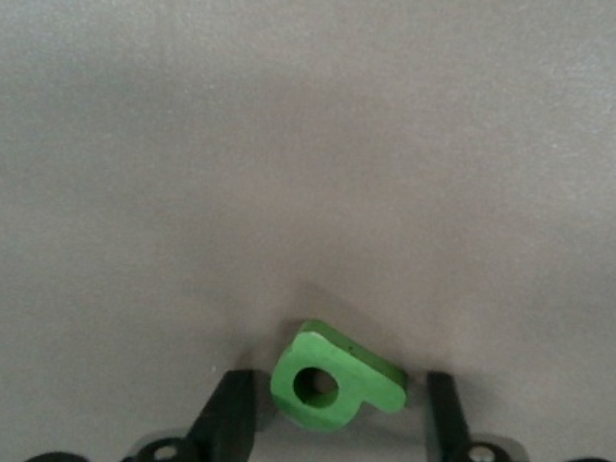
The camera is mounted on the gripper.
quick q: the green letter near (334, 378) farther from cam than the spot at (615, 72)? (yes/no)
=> yes
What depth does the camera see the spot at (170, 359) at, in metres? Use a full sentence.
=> The range from the camera to the spot at (170, 359) is 0.159 metres.
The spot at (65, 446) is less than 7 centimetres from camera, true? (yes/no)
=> no
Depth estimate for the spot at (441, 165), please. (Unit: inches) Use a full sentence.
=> The distance from the camera to the spot at (441, 165) is 5.4 inches.
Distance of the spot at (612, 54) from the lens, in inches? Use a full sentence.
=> In this image, the depth of the spot at (612, 54) is roughly 5.0 inches.
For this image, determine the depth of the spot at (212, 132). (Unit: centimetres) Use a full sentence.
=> The range from the camera to the spot at (212, 132) is 14.5 centimetres.
